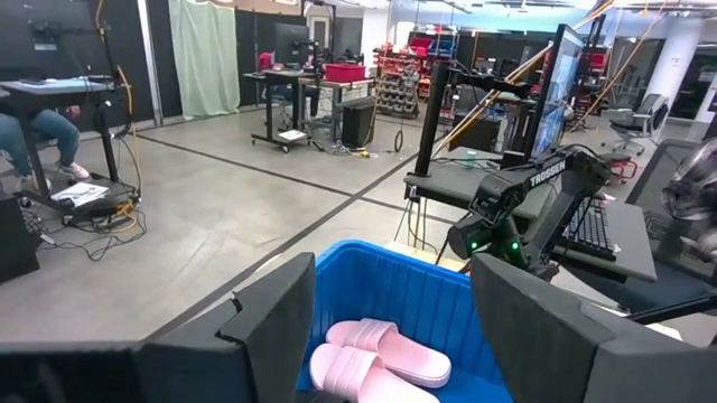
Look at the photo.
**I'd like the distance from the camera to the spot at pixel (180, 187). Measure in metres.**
It's 3.345 metres away.

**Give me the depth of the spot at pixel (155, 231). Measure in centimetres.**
That's 264.2 centimetres.

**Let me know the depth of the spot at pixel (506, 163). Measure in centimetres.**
I'd say 141.3 centimetres.

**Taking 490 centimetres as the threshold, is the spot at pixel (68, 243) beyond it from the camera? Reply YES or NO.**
NO

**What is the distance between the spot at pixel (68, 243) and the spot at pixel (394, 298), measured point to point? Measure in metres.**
It comes to 2.658 metres.

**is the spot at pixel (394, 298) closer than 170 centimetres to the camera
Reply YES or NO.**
YES

